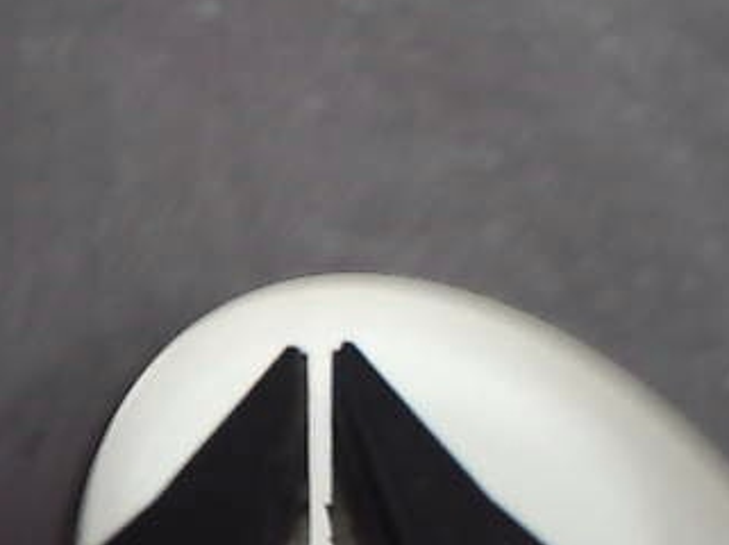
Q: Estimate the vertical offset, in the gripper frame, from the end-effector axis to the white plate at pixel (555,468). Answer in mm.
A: The gripper should go 137mm down.
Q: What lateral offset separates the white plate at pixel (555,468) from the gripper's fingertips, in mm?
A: My estimate is 70mm to the right.
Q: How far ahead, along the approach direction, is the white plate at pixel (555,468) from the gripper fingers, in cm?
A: I'd say 15.5cm.
